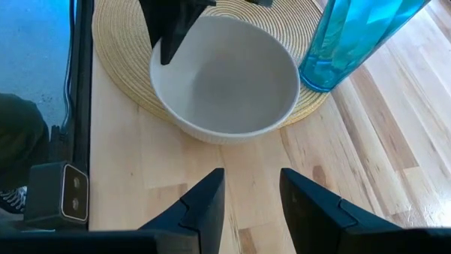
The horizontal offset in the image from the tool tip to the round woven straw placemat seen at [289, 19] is 8.3 cm to the right.
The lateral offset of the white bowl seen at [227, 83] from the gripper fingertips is 1.8 cm to the left.
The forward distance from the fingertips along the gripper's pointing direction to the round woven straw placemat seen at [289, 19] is 34.8 cm.
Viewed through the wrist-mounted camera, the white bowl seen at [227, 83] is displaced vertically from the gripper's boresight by 1.0 cm up.
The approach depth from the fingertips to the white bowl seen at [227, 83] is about 20.8 cm.
